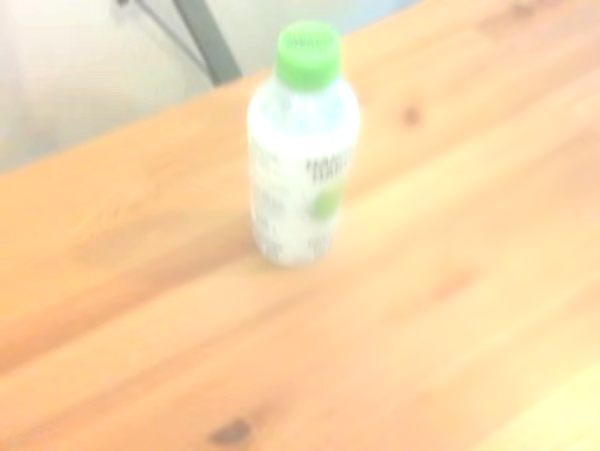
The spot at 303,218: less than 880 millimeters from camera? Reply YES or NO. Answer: YES
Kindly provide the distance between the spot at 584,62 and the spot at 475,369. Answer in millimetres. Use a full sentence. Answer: As the crow flies, the spot at 584,62 to the spot at 475,369 is 318 millimeters.
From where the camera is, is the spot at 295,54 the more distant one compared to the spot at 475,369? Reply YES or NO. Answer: NO
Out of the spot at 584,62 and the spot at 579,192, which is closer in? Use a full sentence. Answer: Of the spot at 584,62 and the spot at 579,192, the lower depth value goes to the spot at 579,192.
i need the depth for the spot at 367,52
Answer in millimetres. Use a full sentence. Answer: The distance between the camera and the spot at 367,52 comes out to 525 millimeters.
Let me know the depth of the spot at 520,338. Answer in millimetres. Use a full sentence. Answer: The range from the camera to the spot at 520,338 is 396 millimeters.
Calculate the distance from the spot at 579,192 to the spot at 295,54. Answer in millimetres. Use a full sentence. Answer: The 3D distance between the spot at 579,192 and the spot at 295,54 comes to 281 millimeters.
